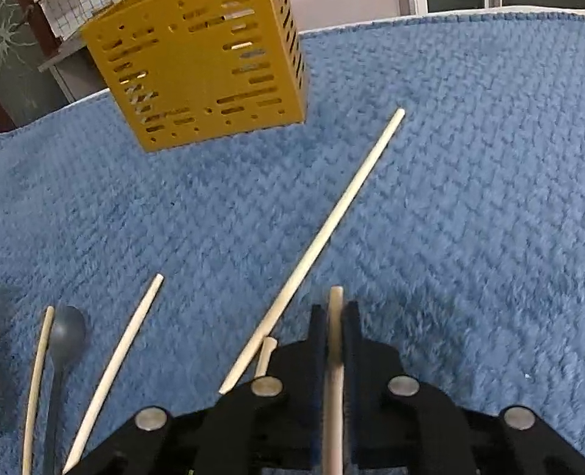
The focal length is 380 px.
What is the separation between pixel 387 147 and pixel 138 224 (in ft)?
0.603

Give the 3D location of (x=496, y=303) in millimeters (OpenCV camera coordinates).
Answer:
(95, 33, 156)

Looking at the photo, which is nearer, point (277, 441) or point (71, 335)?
point (277, 441)

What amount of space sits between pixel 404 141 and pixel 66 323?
253 mm

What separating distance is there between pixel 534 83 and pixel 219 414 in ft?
1.055

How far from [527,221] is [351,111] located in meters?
0.157

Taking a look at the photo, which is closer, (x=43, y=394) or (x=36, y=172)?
(x=43, y=394)

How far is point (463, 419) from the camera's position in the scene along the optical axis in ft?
0.203

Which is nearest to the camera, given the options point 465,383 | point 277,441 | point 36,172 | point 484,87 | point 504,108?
point 277,441

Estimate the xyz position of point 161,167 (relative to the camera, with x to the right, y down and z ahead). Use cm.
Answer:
(-10.9, -5.6, 29.4)

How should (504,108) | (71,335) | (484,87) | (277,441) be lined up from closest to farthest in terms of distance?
(277,441)
(71,335)
(504,108)
(484,87)

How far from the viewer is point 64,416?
17.5 centimetres

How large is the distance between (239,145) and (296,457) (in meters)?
0.249

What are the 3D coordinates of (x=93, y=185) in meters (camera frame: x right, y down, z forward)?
(-0.186, -0.046, 0.312)

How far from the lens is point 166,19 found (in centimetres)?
21.8

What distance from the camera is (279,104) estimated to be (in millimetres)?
271

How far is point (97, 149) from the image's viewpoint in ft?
1.163

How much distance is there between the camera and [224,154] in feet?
0.920

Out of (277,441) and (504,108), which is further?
(504,108)

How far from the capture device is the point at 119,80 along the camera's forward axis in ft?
0.855

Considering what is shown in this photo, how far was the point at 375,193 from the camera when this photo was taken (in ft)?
0.714

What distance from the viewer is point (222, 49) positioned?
237mm

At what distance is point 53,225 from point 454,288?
0.323 meters
